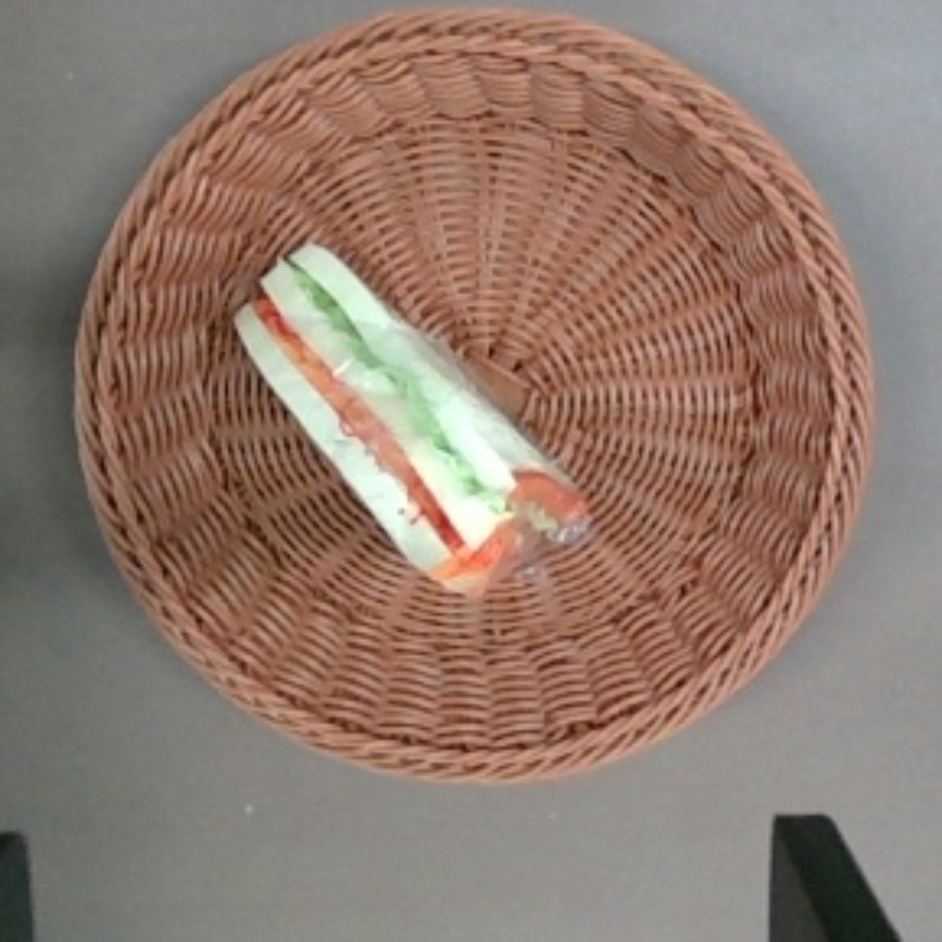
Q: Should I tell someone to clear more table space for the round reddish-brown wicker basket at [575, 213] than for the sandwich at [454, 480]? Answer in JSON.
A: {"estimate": "yes"}
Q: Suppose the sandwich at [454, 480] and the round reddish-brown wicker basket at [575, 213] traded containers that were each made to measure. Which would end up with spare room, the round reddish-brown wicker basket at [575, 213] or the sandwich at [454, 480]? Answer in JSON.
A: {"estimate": "the sandwich"}
